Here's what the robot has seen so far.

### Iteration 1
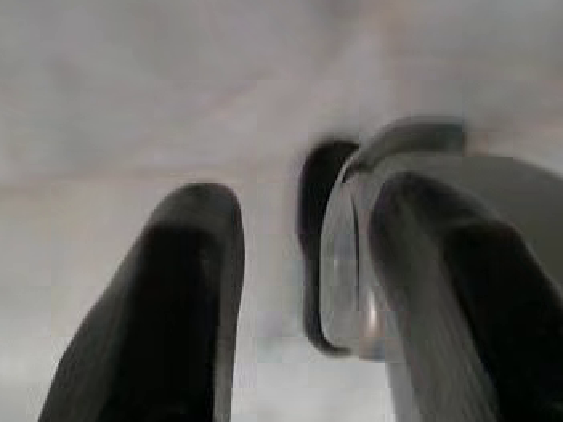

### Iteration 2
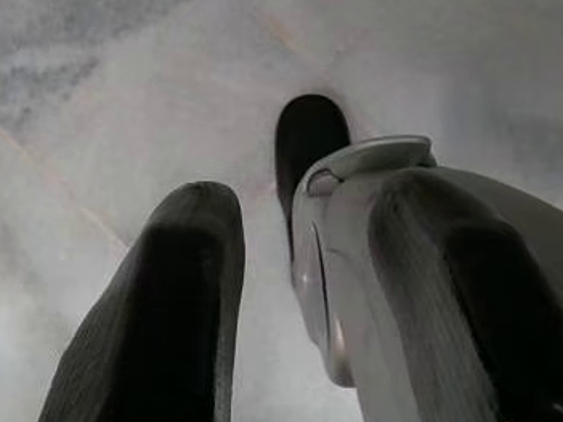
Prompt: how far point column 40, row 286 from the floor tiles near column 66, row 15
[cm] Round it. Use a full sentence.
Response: The distance separating point column 40, row 286 and the floor tiles near column 66, row 15 is roughly 27 cm.

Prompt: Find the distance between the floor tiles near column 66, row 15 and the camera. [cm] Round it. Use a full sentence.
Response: The distance between the lens and the floor tiles near column 66, row 15 is 62 cm.

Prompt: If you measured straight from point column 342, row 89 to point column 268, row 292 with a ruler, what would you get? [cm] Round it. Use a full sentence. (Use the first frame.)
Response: The 3D distance between point column 342, row 89 and point column 268, row 292 comes to 21 cm.

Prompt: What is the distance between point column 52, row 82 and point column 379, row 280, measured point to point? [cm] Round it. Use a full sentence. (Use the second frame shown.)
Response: The vector from point column 52, row 82 to point column 379, row 280 has a length of 60 cm.

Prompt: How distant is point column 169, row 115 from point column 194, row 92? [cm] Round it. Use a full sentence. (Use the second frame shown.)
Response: The distance separating point column 194, row 92 and point column 169, row 115 is roughly 3 cm.

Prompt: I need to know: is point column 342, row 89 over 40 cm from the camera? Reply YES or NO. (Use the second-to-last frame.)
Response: YES

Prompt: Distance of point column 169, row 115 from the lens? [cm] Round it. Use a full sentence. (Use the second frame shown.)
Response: From where the picture was taken, point column 169, row 115 is about 63 cm away.

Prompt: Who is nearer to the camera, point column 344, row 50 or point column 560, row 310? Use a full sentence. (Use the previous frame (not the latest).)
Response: Of point column 344, row 50 and point column 560, row 310, the camera is closer to point column 560, row 310.

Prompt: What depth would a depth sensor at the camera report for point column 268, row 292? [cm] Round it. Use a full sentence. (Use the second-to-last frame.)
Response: Measured from the camera, point column 268, row 292 is 65 cm away.

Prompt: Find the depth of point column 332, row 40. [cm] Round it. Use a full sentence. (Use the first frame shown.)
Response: The camera is separated from point column 332, row 40 by 62 cm.

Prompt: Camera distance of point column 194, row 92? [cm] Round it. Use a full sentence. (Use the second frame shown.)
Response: Point column 194, row 92 appears at a camera distance of 62 cm.

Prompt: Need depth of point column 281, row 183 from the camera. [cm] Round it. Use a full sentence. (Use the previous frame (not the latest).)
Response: From the lens, point column 281, row 183 is about 64 cm away.

